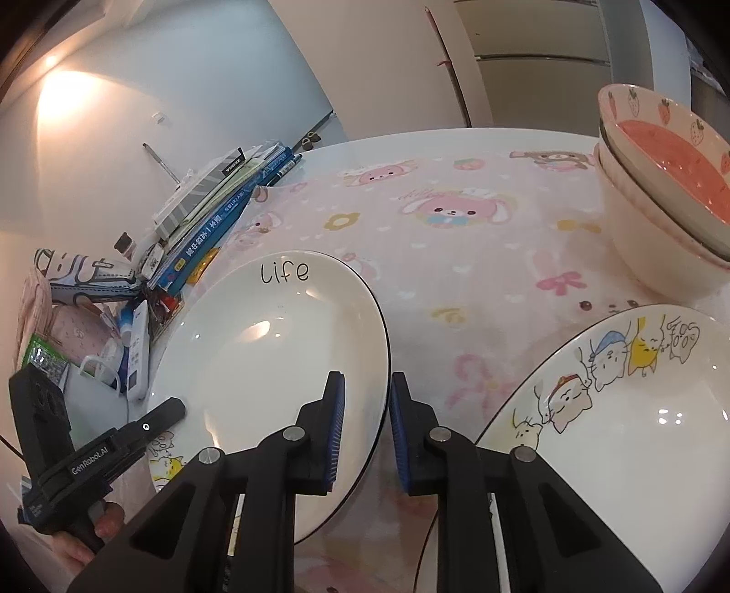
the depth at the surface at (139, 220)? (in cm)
Roughly 146.1 centimeters.
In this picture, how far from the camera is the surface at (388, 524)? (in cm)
10.2 centimeters or so.
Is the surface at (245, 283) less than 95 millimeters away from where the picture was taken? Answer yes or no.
No
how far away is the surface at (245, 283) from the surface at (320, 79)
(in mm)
About 1677 millimeters.
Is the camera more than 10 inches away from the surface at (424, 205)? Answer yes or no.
No
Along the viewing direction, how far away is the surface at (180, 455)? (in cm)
The camera is 14.5 centimeters from the surface at (180, 455).
